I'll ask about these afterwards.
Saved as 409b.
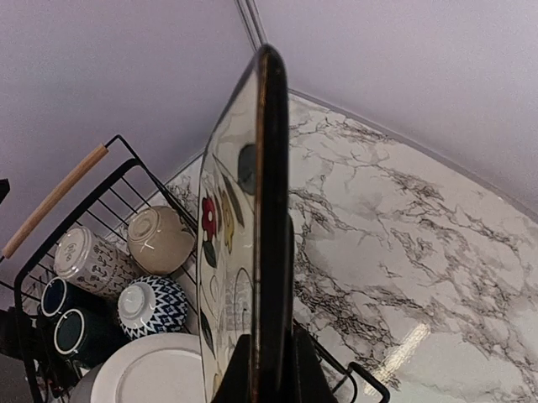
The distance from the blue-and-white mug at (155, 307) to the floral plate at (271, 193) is 35cm.
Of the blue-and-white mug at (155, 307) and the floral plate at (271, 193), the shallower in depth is the floral plate.
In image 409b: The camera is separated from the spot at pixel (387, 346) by 30cm.
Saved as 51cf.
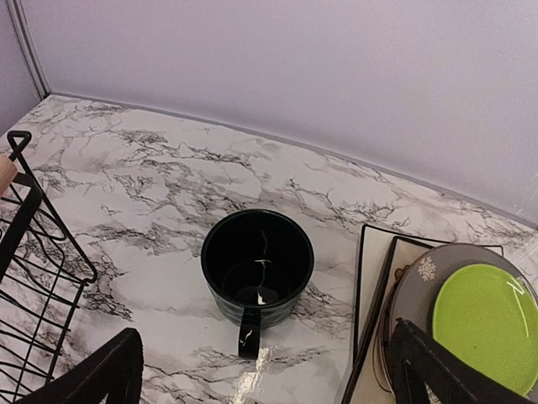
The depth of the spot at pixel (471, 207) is 37cm.
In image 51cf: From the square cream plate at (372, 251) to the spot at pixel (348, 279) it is 4cm.
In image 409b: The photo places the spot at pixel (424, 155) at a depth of 44cm.
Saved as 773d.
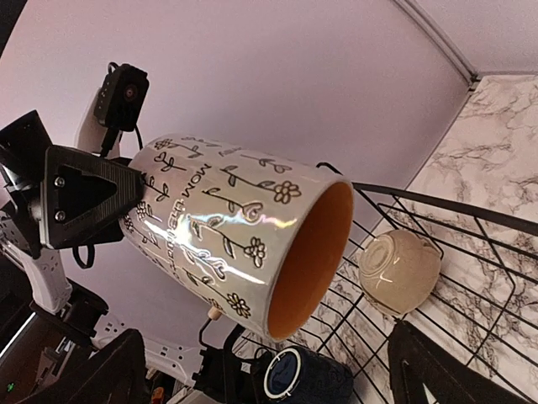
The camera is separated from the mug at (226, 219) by 11cm.
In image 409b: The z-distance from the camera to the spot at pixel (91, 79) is 45cm.
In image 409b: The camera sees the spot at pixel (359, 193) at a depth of 44cm.
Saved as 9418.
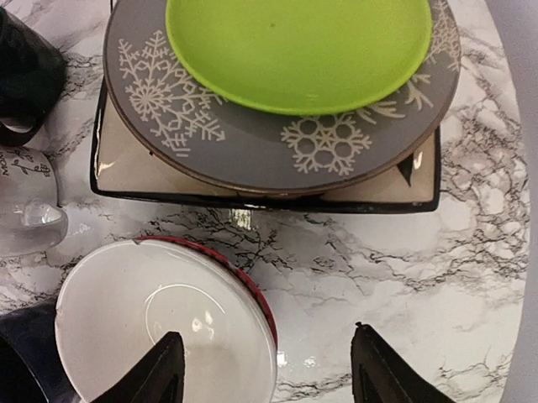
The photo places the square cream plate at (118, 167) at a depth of 16cm.
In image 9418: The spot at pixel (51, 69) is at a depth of 18cm.
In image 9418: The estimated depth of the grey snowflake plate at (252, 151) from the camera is 14cm.
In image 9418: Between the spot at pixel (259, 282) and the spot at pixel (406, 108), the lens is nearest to the spot at pixel (406, 108).
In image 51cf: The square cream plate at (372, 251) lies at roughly 30cm from the camera.
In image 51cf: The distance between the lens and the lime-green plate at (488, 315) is 21cm.
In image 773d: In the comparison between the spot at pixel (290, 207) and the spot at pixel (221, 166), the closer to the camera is the spot at pixel (290, 207).
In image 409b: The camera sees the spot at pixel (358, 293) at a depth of 35cm.
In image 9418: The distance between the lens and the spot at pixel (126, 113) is 14cm.
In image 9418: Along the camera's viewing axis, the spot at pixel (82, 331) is 13cm out.
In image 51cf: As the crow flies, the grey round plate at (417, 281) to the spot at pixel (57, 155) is 56cm.
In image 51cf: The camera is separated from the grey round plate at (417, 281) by 24cm.
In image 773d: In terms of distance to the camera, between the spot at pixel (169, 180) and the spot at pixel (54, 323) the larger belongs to the spot at pixel (54, 323).
